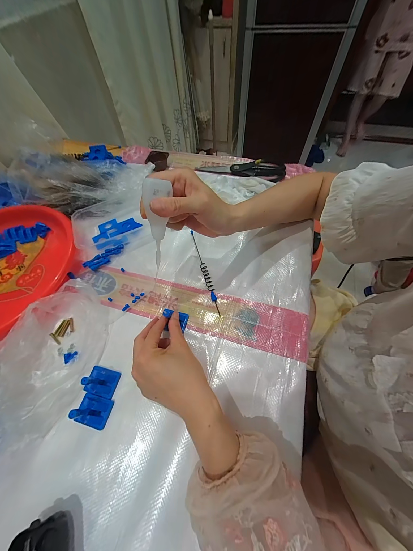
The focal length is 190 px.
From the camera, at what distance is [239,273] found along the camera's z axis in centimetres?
36.0

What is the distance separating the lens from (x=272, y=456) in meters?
0.19

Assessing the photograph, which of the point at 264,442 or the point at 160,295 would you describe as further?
the point at 160,295

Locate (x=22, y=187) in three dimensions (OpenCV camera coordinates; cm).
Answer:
(-41.8, -20.0, 44.0)

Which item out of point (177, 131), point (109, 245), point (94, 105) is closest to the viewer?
point (109, 245)

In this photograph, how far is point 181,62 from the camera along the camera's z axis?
3.784 feet

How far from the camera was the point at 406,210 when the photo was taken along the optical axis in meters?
0.23

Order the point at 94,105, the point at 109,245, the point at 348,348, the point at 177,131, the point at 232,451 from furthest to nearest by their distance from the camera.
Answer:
1. the point at 177,131
2. the point at 94,105
3. the point at 109,245
4. the point at 348,348
5. the point at 232,451

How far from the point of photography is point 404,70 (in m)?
1.68

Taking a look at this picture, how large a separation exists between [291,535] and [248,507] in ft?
0.12

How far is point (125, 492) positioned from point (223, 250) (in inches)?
14.36

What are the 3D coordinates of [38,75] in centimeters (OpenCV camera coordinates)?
(-57.4, -68.3, 66.2)

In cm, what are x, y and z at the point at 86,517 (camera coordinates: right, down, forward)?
(-13.6, 27.4, 21.9)

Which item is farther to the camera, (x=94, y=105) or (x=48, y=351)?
(x=94, y=105)

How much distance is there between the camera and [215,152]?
1.91 metres

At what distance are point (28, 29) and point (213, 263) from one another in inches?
35.57

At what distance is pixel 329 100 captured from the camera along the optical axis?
1672mm

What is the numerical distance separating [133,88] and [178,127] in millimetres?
526

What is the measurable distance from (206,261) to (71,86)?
3.065 feet

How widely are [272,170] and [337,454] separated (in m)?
0.62

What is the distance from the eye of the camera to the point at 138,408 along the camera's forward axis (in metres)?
0.27

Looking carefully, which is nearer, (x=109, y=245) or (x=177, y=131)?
(x=109, y=245)

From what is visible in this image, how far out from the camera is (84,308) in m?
0.33
